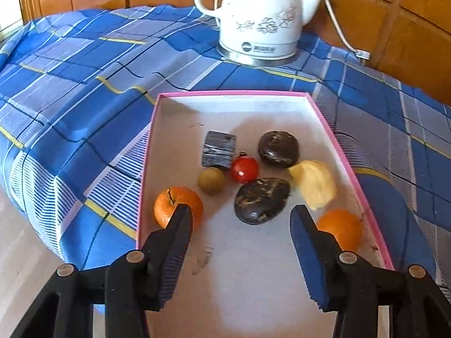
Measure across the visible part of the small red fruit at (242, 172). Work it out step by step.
Actual size ≈ 2.5 cm
Endpoints: (235, 180), (254, 159)
Size in the image = √((254 − 235)² + (180 − 159)²) = 28 px
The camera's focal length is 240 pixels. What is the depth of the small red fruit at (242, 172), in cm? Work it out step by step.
Distance from the camera = focal length × actual size / size in the image = 240 × 2.5 / 28 = 21.4 cm
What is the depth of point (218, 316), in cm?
14.5
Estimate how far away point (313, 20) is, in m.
0.502
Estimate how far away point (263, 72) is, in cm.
38.3
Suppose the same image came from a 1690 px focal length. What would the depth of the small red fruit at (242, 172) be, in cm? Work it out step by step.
Distance from the camera = focal length × actual size / size in the image = 1690 × 2.5 / 28 = 150.9 cm
